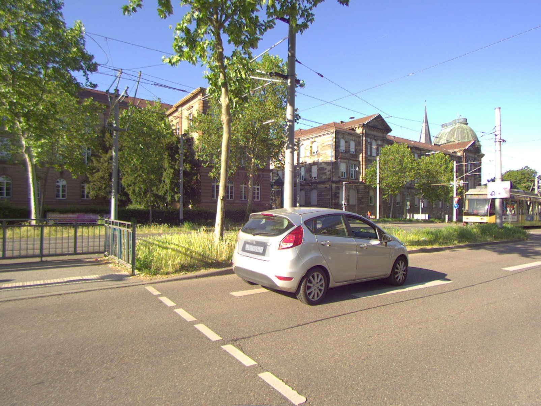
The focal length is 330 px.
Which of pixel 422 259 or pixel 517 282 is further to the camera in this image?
pixel 422 259

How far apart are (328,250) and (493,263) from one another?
6881mm

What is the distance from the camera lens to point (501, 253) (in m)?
11.9

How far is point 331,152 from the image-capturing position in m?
59.6

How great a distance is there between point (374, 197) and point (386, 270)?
200 feet

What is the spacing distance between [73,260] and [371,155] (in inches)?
2457

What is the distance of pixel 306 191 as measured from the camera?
64.3 metres

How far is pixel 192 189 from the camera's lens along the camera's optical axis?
141 ft

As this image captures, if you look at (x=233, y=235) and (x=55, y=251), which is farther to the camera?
(x=55, y=251)

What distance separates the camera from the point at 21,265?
23.2 feet

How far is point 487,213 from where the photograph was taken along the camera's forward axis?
1054 inches

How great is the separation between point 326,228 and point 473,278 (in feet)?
13.0

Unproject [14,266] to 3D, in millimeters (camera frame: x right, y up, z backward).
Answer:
(-5483, -1306, -6896)

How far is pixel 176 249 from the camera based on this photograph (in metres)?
7.34

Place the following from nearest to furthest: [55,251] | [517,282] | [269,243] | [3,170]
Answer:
[269,243]
[517,282]
[55,251]
[3,170]

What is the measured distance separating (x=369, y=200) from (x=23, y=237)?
5877 cm

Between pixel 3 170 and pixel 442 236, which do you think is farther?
pixel 3 170

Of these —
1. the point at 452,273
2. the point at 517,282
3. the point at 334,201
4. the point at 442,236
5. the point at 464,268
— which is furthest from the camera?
the point at 334,201

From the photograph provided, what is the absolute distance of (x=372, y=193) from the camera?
64634 mm

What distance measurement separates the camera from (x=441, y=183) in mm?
61795

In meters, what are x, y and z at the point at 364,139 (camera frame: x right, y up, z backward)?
(17.55, 11.40, -63.10)

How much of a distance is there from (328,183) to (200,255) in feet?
176

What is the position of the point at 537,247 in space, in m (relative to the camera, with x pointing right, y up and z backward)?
(10.73, -1.74, -13.88)
